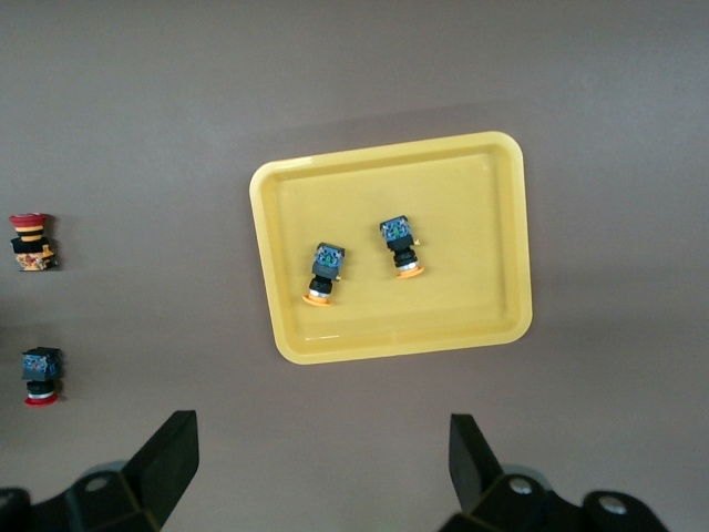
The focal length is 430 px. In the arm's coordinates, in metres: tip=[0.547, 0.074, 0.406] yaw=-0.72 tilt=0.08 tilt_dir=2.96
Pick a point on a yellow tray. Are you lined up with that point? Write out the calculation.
Yellow tray: at (478, 222)
Going straight down, the gripper lands at: (367, 264)
Gap right in the picture: about 0.142 m
Gap up in the picture: about 0.054 m
Picture right, in the arm's axes = (cos(yaw), sin(yaw)) = (cos(-0.72), sin(-0.72)) = (0.752, -0.659)
Picture up, in the arm's axes = (-sin(yaw), cos(yaw)) = (0.659, 0.752)
Move = gap right * picture right + gap up * picture up = 0.142 * (0.752, -0.659) + 0.054 * (0.659, 0.752) = (0.142, -0.053) m
Goal = tip + move = (0.547, 0.074) + (0.142, -0.053) = (0.689, 0.021) m
Length of the move = sqrt(0.142^2 + (-0.053)^2) = 0.152 m
Lined up (within 0.02 m)? 0.152 >= 0.02, so no
